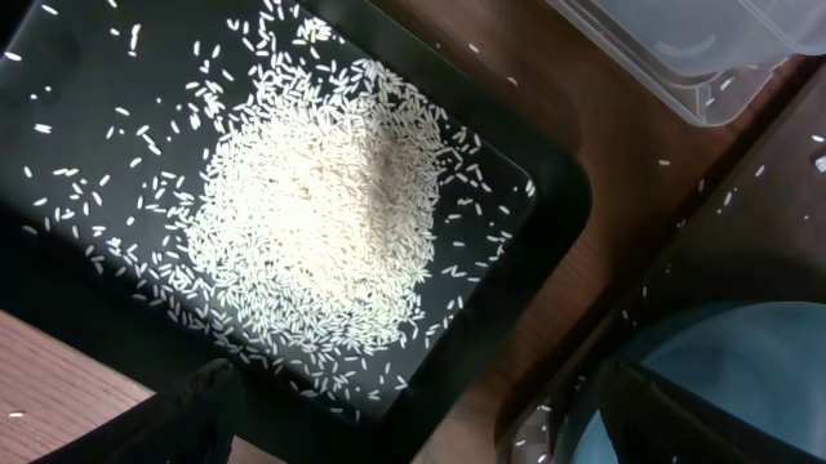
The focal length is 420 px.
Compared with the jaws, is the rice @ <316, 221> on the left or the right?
left
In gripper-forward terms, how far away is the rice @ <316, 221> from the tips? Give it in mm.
121 mm
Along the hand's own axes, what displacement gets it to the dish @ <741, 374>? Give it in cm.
19.2 cm to the right; 11.0 cm down; 11.2 cm forward
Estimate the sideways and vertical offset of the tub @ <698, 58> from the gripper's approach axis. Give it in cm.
14.3 cm to the right; 5.9 cm up
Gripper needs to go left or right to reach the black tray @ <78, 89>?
left
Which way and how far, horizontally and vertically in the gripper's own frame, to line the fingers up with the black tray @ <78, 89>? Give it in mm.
157 mm to the left; 47 mm up
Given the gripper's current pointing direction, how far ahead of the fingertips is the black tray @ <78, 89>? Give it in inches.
5.2 in
